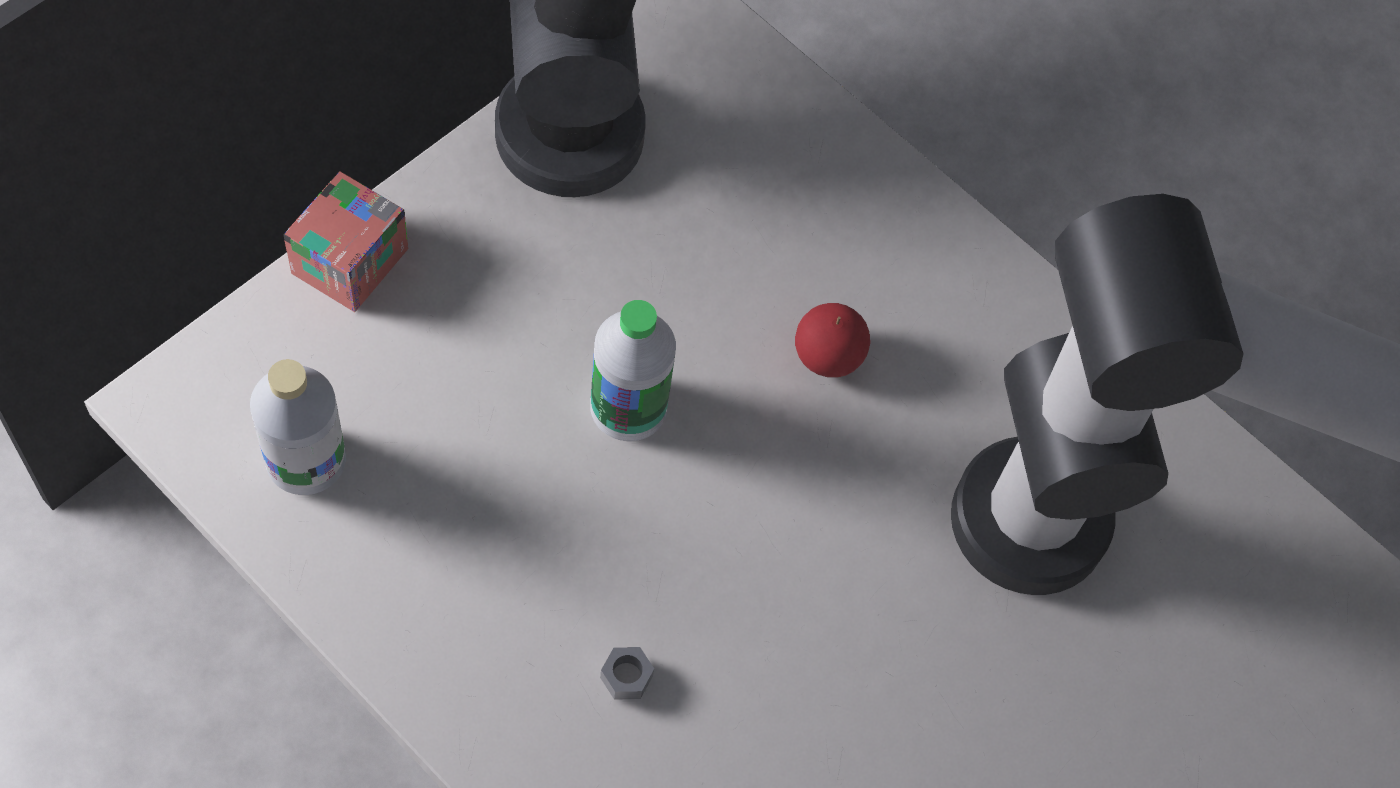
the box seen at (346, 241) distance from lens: 174 centimeters.
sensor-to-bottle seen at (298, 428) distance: 160 centimeters.
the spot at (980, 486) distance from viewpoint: 172 centimeters.
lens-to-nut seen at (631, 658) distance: 165 centimeters.
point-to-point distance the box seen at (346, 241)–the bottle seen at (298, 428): 21 centimeters.
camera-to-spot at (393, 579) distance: 168 centimeters.
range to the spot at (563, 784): 161 centimeters.
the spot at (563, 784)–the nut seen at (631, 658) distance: 12 centimeters.
